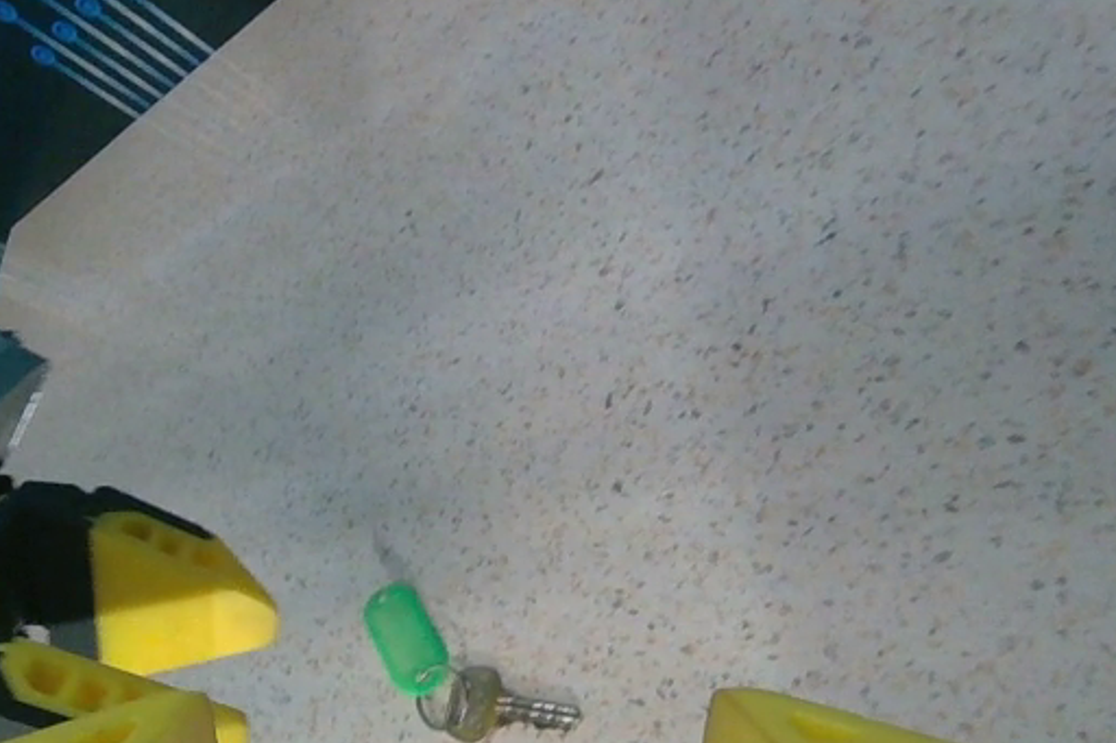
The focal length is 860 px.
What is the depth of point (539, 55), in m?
0.383
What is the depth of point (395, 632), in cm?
32.0
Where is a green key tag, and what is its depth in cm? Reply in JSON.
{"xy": [406, 637], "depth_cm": 31.7}
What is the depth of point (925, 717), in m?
0.204
